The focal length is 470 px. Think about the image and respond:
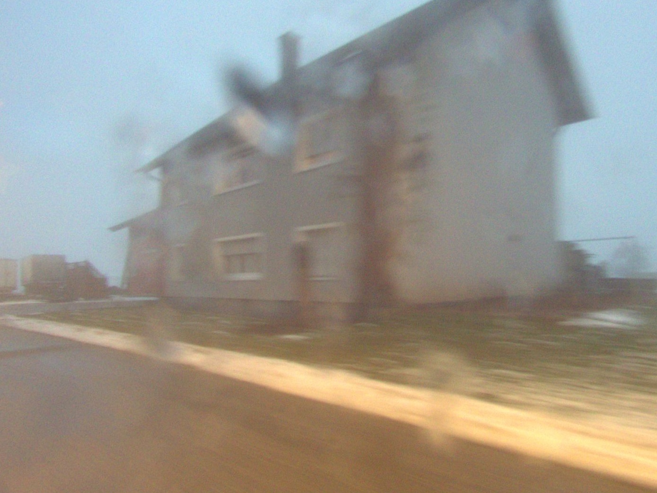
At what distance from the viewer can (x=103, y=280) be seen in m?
25.8

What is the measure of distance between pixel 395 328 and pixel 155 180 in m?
13.7

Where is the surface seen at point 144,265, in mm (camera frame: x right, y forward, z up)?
(-11981, 31905, -1210)

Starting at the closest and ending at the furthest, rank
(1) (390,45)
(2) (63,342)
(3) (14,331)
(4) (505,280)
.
(1) (390,45) → (2) (63,342) → (3) (14,331) → (4) (505,280)

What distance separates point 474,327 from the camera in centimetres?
762

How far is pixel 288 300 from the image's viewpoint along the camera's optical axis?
41.5 feet

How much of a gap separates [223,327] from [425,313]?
438cm

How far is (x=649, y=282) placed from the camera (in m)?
14.8

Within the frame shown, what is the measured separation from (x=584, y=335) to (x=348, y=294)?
5348mm

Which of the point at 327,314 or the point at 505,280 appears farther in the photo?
the point at 505,280

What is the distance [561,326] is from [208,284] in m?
11.6

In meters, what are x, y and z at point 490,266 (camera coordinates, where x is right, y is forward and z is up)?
(4.75, 13.51, -0.57)

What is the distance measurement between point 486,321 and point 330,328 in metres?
3.07

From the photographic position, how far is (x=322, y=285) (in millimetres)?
11553

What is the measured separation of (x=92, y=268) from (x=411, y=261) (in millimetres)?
20516

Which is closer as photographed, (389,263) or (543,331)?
(543,331)

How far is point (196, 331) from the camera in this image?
998 centimetres

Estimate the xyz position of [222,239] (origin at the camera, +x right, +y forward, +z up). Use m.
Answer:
(-3.37, 15.43, 0.21)

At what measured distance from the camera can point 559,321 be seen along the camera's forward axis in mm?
7219

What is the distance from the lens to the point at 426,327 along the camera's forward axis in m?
7.98

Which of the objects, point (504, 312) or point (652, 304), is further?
point (652, 304)

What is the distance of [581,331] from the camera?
22.1 feet

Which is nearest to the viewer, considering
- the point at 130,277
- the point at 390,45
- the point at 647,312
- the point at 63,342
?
the point at 390,45
